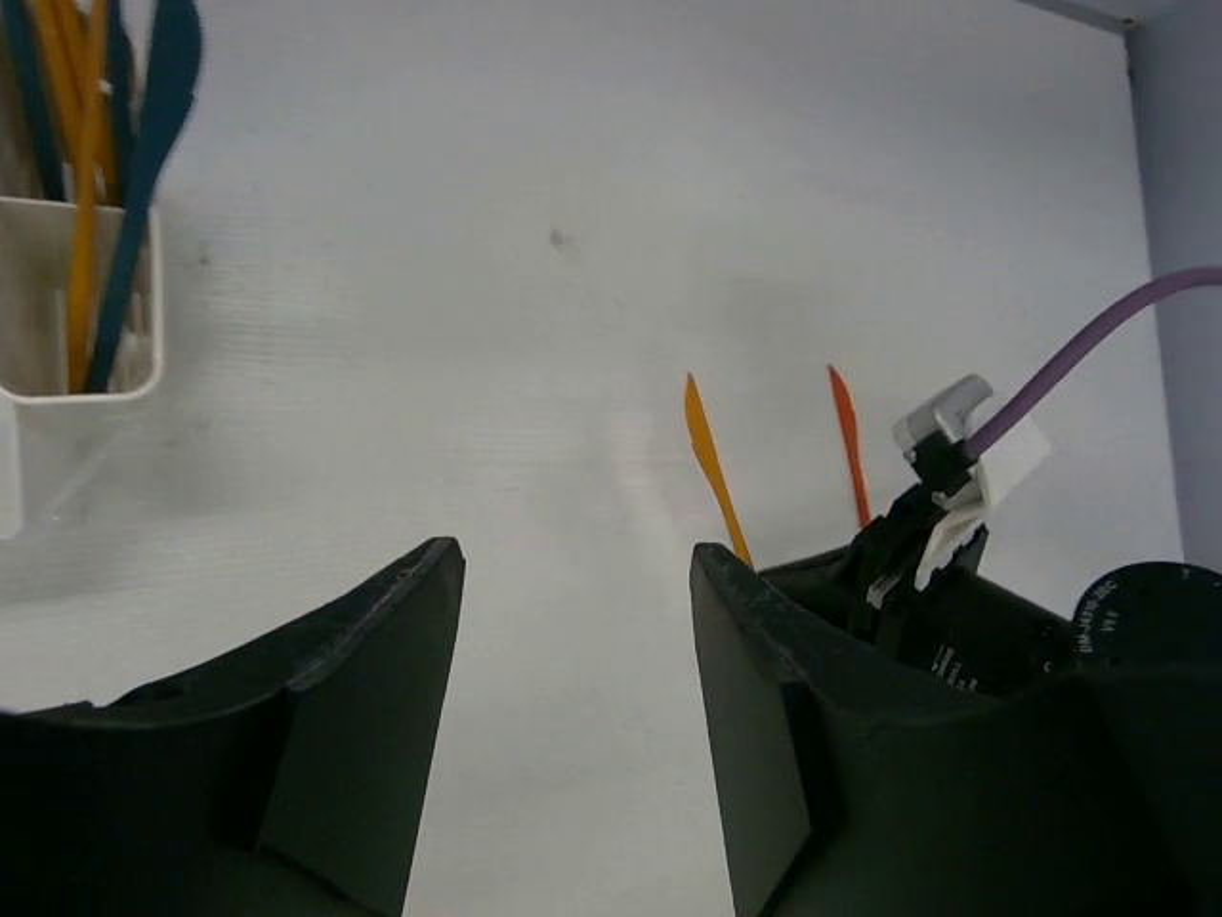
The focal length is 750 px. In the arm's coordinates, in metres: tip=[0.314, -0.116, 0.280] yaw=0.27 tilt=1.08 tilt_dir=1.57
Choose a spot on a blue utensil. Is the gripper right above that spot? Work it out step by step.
Blue utensil: pixel (176, 48)
Where the gripper would land: (369, 562)
Gap right in the picture: about -0.085 m
Gap up in the picture: about 0.135 m
Picture right, in the arm's axes = (cos(yaw), sin(yaw)) = (cos(0.27), sin(0.27)) = (0.964, 0.267)
Picture up, in the arm's axes = (-sin(yaw), cos(yaw)) = (-0.267, 0.964)
Move = gap right * picture right + gap up * picture up = -0.085 * (0.964, 0.267) + 0.135 * (-0.267, 0.964) = (-0.118, 0.107) m
Goal = tip + move = (0.314, -0.116) + (-0.118, 0.107) = (0.196, -0.009) m
Length of the move = sqrt((-0.118)^2 + 0.107^2) = 0.159 m
Lined up (within 0.02 m)? 0.159 >= 0.02, so no
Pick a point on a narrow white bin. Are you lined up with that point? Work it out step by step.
Narrow white bin: pixel (41, 469)
Where the gripper would land: (369, 562)
Gap right in the picture: about -0.143 m
Gap up in the picture: about 0.039 m
Picture right, in the arm's axes = (cos(yaw), sin(yaw)) = (cos(0.27), sin(0.27)) = (0.964, 0.267)
Picture up, in the arm's axes = (-sin(yaw), cos(yaw)) = (-0.267, 0.964)
Move = gap right * picture right + gap up * picture up = -0.143 * (0.964, 0.267) + 0.039 * (-0.267, 0.964) = (-0.148, -0.001) m
Goal = tip + move = (0.314, -0.116) + (-0.148, -0.001) = (0.166, -0.117) m
Length of the move = sqrt((-0.148)^2 + (-0.001)^2) = 0.148 m
Lined up (within 0.02 m)? 0.148 >= 0.02, so no
